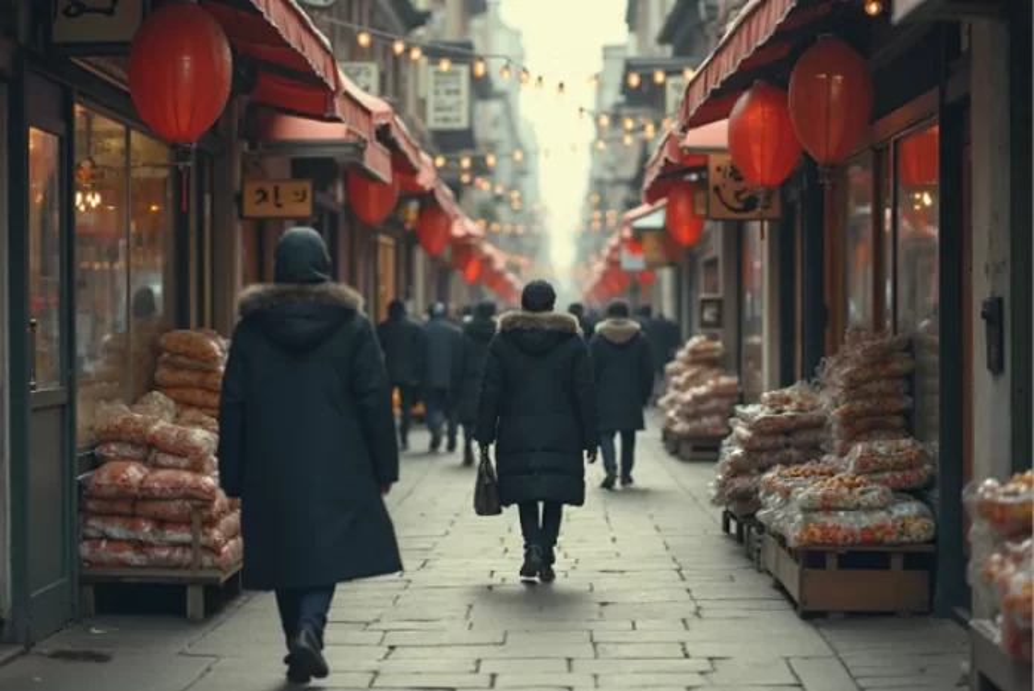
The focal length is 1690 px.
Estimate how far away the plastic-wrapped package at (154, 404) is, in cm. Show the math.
Opposite edges: (131, 405), (175, 418)
Actual span ≈ 28.7 cm
Span in the image = sqrt((175 - 131)^2 + (418 - 405)^2) = 46 px
Depth = focal length * actual span / span in the image = 1690 * 28.7 / 46 = 1054.4 cm
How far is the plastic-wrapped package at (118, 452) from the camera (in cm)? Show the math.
Opposite edges: (94, 452), (149, 452)
Actual span ≈ 32.3 cm
Span in the image = 149 - 94 = 55 px
Depth = focal length * actual span / span in the image = 1690 * 32.3 / 55 = 992.5 cm
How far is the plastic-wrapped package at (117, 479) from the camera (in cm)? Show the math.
Opposite edges: (90, 478), (144, 478)
Actual span ≈ 30.7 cm
Span in the image = 144 - 90 = 54 px
Depth = focal length * actual span / span in the image = 1690 * 30.7 / 54 = 960.8 cm
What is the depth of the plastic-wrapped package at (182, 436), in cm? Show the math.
Opposite edges: (149, 434), (217, 446)
Actual span ≈ 39.9 cm
Span in the image = sqrt((217 - 149)^2 + (446 - 434)^2) = 69 px
Depth = focal length * actual span / span in the image = 1690 * 39.9 / 69 = 977.3 cm
